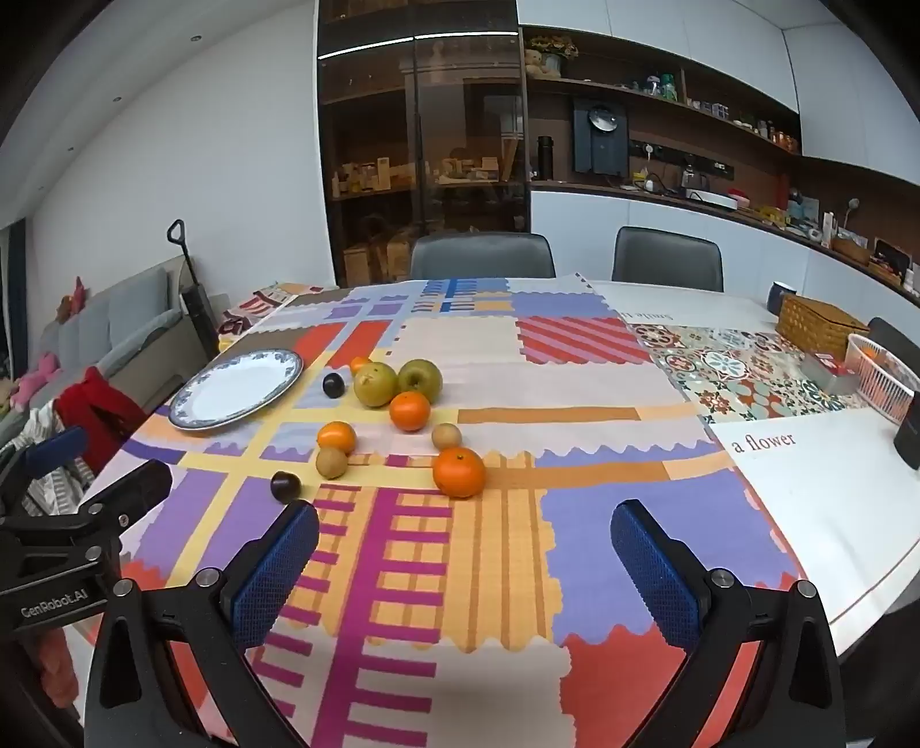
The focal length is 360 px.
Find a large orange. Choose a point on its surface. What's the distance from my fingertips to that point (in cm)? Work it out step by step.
Where the fingertips would meet: pixel (468, 494), depth ≈ 12.9 cm
Large orange: pixel (458, 468), depth ≈ 26.4 cm
Ahead = object depth - fingertip depth = 26.4 - 12.9 = 13.5 cm
Right of the fingertips ≈ -0.7 cm
Down from the fingertips ≈ 1.8 cm
Distance = √(ahead² + right² + down²) = √(13.5² + (-0.7)² + 1.8²) = 13.6 cm
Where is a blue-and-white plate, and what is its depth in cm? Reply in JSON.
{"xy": [234, 388], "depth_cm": 43.7}
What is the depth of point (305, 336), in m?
0.59
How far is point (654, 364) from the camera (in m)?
0.44
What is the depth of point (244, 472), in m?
0.30
